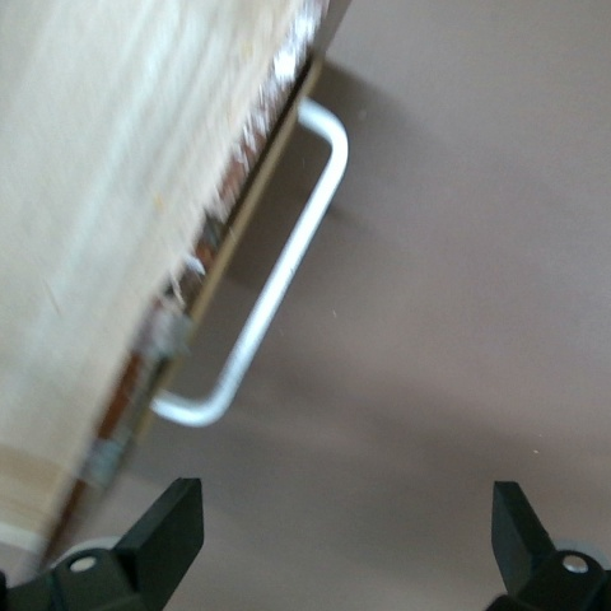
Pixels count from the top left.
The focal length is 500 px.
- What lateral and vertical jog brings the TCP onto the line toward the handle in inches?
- 3.4 inches to the left, 0.1 inches up
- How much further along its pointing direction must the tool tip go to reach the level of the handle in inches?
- 3.3 inches
